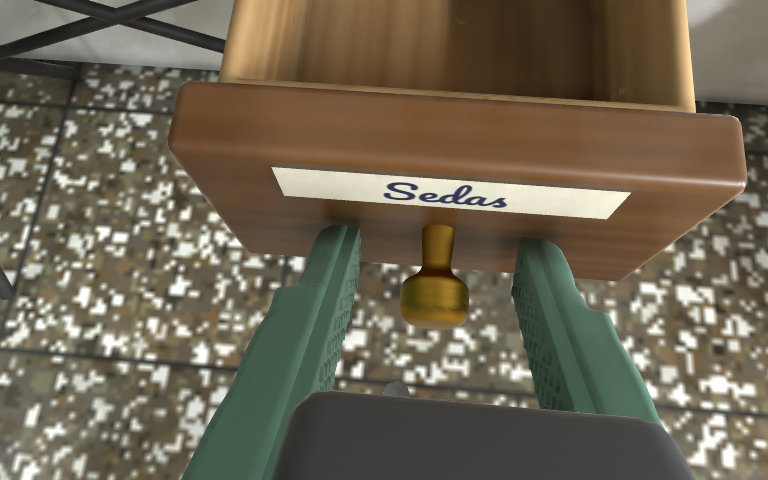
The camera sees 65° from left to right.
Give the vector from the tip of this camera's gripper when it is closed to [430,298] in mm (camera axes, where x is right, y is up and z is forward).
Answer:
(-3, -9, -20)

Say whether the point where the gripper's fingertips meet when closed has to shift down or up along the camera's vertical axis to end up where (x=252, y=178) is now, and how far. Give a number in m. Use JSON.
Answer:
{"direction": "up", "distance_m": 0.020}

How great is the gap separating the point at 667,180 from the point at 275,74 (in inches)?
4.50

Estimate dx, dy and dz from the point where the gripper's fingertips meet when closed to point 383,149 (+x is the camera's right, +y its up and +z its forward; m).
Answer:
(-0.015, 0.025, -0.039)

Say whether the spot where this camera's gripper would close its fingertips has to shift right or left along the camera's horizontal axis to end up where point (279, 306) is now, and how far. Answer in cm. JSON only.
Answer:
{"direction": "left", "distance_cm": 3.6}

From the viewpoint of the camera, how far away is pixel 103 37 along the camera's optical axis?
95.1 centimetres

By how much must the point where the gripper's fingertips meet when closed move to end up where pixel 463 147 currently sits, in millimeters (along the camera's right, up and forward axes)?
(2, 25, -40)

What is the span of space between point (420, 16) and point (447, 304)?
123mm

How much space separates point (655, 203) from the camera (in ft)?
0.44

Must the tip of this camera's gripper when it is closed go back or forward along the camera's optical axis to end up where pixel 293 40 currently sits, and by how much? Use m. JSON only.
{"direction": "forward", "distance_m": 0.035}

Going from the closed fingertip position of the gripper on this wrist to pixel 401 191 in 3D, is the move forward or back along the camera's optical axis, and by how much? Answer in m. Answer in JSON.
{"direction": "back", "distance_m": 0.029}

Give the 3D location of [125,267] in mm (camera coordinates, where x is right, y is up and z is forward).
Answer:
(-388, -41, 901)

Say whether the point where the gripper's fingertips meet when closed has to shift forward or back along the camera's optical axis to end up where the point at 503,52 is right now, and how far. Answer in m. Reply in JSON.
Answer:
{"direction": "forward", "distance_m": 0.048}

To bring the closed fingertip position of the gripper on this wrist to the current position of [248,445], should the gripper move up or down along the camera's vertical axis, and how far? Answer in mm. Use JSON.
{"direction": "down", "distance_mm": 24}

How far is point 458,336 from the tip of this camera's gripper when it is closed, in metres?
0.71

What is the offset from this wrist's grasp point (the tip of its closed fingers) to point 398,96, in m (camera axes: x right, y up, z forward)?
(-0.012, 0.037, -0.035)

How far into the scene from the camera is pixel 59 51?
998 millimetres

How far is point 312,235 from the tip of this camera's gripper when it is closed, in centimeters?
3.8

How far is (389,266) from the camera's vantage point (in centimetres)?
89.3

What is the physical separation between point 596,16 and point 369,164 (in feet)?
0.43
